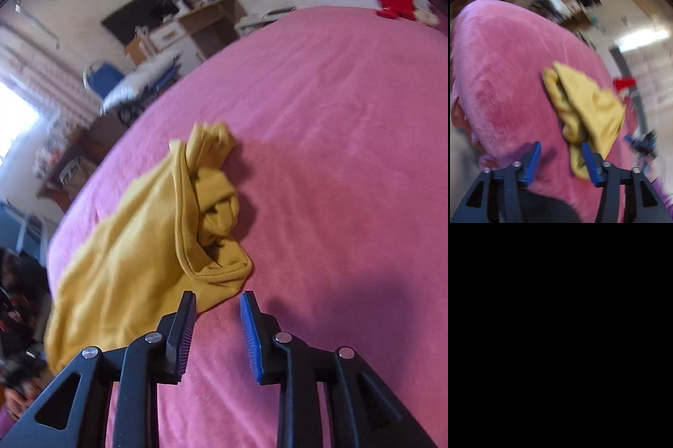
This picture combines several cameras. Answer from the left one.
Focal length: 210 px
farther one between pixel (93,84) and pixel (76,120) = Pixel (76,120).
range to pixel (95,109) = 115 centimetres.
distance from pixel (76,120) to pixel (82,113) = 7 centimetres.
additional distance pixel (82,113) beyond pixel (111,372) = 103 centimetres.
